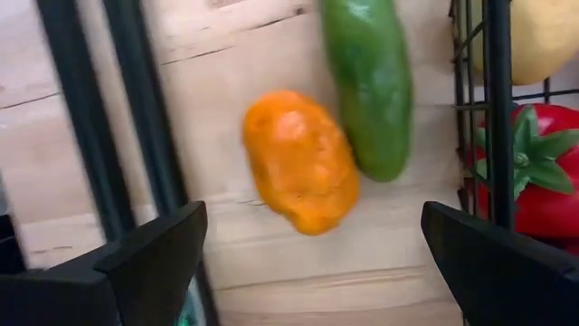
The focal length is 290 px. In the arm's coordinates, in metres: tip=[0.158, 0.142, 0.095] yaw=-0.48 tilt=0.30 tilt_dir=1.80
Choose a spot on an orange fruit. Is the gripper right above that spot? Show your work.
Orange fruit: pixel (301, 162)
Going straight down, the gripper lands at: (329, 189)
Error right in the picture ≈ -0.015 m
Error up in the picture ≈ 0.015 m
Picture right, in the arm's axes = (cos(yaw), sin(yaw)) = (cos(-0.48), sin(-0.48)) = (0.887, -0.462)
Picture up, in the arm's axes = (-sin(yaw), cos(yaw)) = (0.462, 0.887)
Move = error right × picture right + error up × picture up = -0.015 × (0.887, -0.462) + 0.015 × (0.462, 0.887) = (-0.006, 0.020) m
Goal = tip + move = (0.158, 0.142) + (-0.006, 0.020) = (0.152, 0.162) m
Distance to move = √((-0.006)² + 0.020²) = 0.021 m
Lined up (within 0.02 m)? 0.021 ≥ 0.02, so no
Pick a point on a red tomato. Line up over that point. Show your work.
Red tomato: pixel (543, 181)
Going straight down, the gripper lands at: (329, 189)
Error right in the picture ≈ 0.104 m
Error up in the picture ≈ 0.007 m
Picture right, in the arm's axes = (cos(yaw), sin(yaw)) = (cos(-0.48), sin(-0.48)) = (0.887, -0.462)
Picture up, in the arm's axes = (-sin(yaw), cos(yaw)) = (0.462, 0.887)
Move = error right × picture right + error up × picture up = 0.104 × (0.887, -0.462) + 0.007 × (0.462, 0.887) = (0.095, -0.042) m
Goal = tip + move = (0.158, 0.142) + (0.095, -0.042) = (0.253, 0.100) m
Distance to move = √(0.095² + (-0.042)²) = 0.104 m
Lined up already (within 0.02 m)? 0.104 ≥ 0.02, so no
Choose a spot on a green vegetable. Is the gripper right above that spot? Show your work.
Green vegetable: pixel (368, 86)
Going straight down, the gripper lands at: (329, 189)
Error right in the picture ≈ 0.020 m
Error up in the picture ≈ 0.055 m
Picture right, in the arm's axes = (cos(yaw), sin(yaw)) = (cos(-0.48), sin(-0.48)) = (0.887, -0.462)
Picture up, in the arm's axes = (-sin(yaw), cos(yaw)) = (0.462, 0.887)
Move = error right × picture right + error up × picture up = 0.020 × (0.887, -0.462) + 0.055 × (0.462, 0.887) = (0.043, 0.040) m
Goal = tip + move = (0.158, 0.142) + (0.043, 0.040) = (0.201, 0.182) m
Distance to move = √(0.043² + 0.040²) = 0.059 m
Lined up (within 0.02 m)? 0.059 ≥ 0.02, so no
